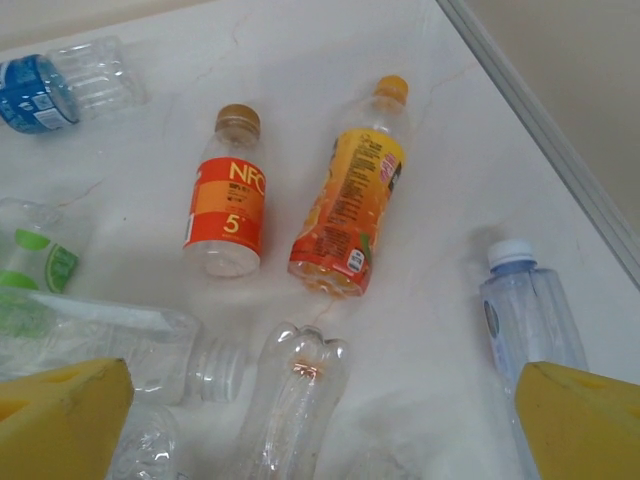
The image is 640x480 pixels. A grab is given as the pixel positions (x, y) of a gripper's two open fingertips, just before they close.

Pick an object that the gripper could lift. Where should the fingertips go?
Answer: [[191, 181], [278, 183]]

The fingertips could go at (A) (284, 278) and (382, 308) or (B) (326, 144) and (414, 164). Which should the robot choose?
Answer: B

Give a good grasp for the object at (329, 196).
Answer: [[318, 160], [410, 186]]

